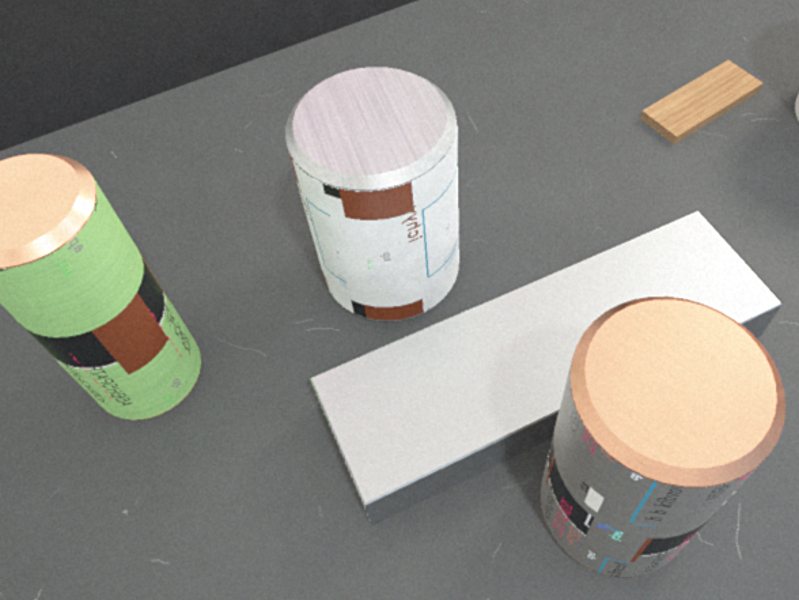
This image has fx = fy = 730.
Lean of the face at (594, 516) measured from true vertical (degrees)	0
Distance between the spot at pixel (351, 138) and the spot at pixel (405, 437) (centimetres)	12.9
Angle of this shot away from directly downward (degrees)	33
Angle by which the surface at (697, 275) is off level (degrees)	0
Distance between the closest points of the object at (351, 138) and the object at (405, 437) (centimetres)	2.3
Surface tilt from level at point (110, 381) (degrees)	90
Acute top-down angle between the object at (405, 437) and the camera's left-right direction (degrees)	24
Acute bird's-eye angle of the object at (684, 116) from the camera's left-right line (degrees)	34
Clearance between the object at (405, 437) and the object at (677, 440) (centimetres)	0.5
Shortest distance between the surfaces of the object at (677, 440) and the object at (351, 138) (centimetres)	9.8
